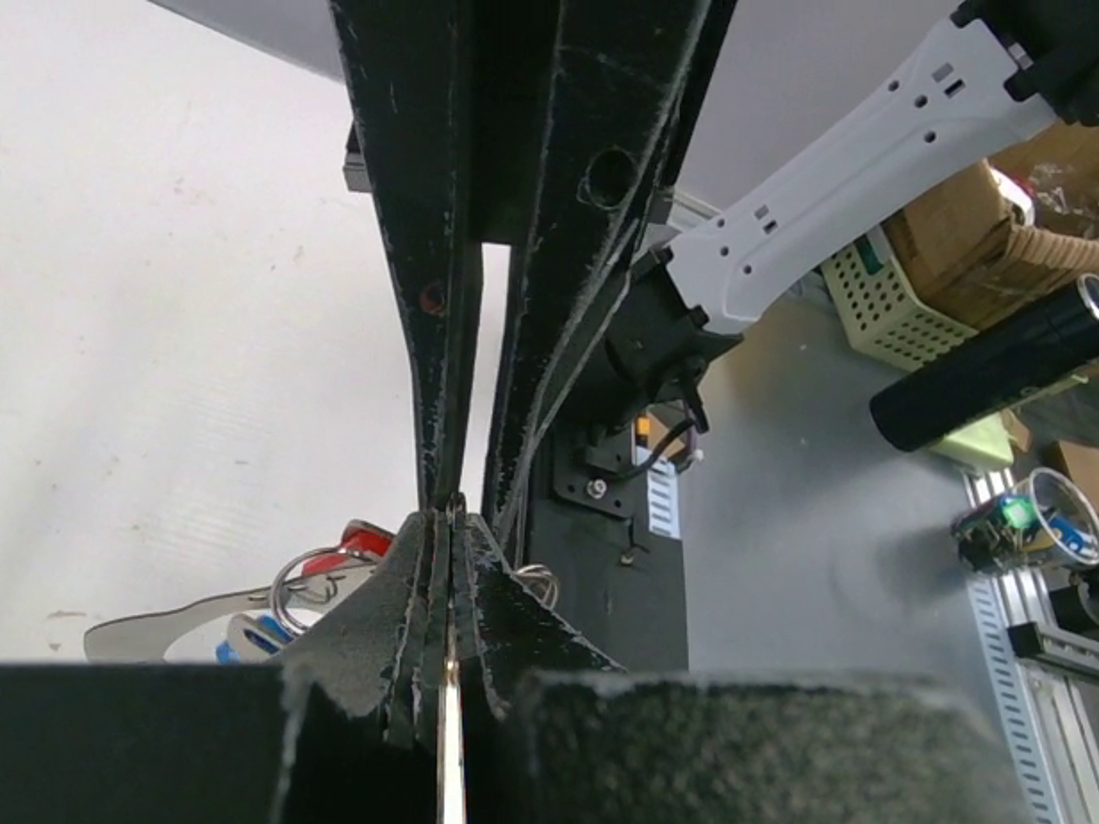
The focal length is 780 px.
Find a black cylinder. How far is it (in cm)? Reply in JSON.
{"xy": [1007, 368], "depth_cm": 67.7}
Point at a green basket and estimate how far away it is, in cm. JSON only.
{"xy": [900, 302], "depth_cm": 75.7}
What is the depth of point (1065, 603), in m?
0.767
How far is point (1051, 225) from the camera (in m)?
0.784
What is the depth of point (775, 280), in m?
0.457
